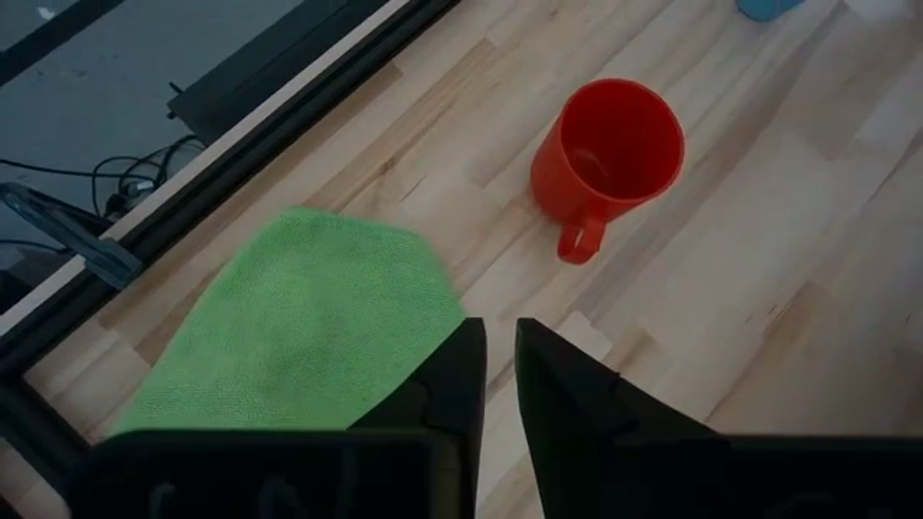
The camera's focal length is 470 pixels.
**Which direction of camera yaw, right or left, would take the red mug farther from the middle of the image?**
left

**To slide the red mug toward the centre of the photo, which side of it should I push, left or right?**
right

